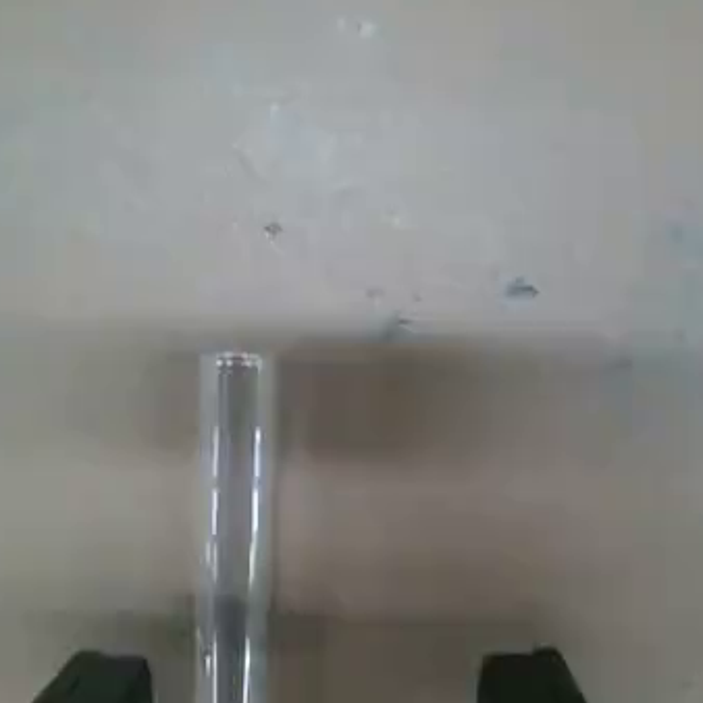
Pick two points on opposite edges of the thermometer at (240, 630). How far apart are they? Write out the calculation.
True span ~ 1.8 cm
Opposite edges: (195, 629), (266, 631)
Span in the image = sqrt((266 - 195)**2 + (631 - 629)**2) = 71 px
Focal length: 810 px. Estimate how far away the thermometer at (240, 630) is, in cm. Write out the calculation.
Depth = focal length * true span / span in the image = 810 * 1.8 / 71 = 20.5 cm
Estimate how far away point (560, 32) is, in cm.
18.7
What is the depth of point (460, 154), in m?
0.191
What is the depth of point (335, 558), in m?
0.205
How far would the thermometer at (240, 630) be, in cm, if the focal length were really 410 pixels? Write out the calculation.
Depth = focal length * true span / span in the image = 410 * 1.8 / 71 = 10.4 cm
